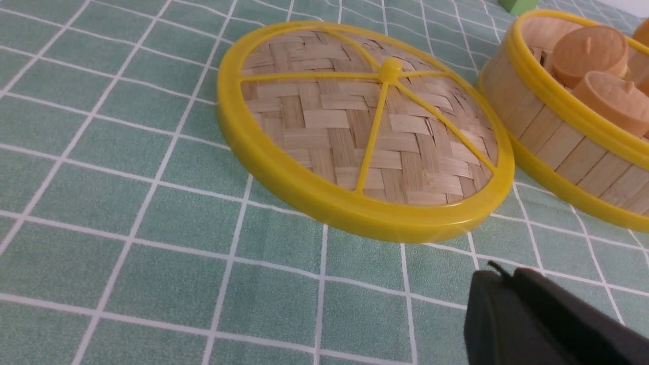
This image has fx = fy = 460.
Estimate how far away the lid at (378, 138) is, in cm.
30.6
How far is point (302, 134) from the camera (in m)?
0.276
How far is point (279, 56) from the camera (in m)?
0.322
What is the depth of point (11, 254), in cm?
19.8
